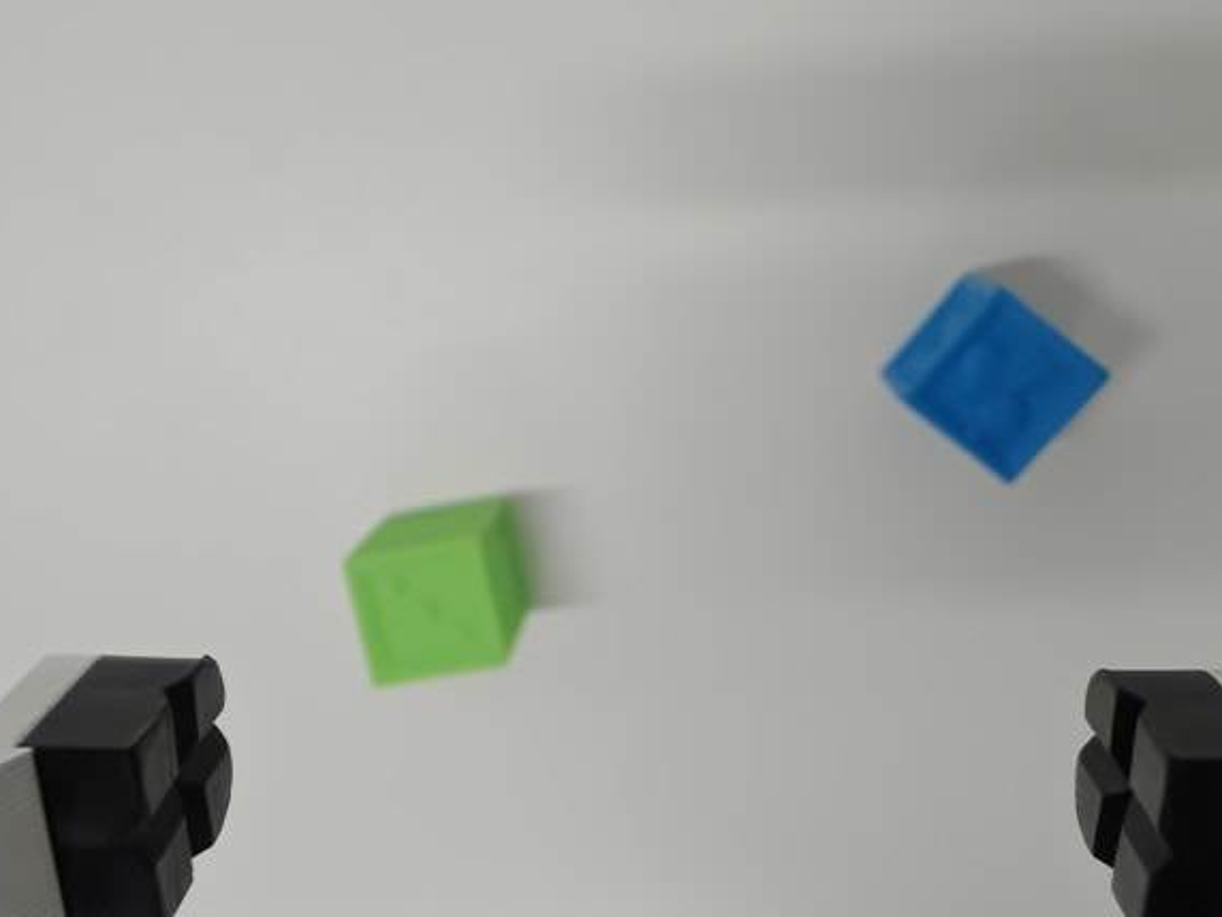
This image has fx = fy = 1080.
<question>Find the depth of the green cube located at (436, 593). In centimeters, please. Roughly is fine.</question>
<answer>Around 42 centimeters.</answer>
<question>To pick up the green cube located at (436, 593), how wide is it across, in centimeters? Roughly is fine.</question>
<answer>Maybe 8 centimeters.</answer>
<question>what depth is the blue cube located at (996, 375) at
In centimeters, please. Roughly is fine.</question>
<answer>Looks like 40 centimeters.</answer>
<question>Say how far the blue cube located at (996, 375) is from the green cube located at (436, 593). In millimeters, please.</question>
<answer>Straight line: 229 millimeters.</answer>
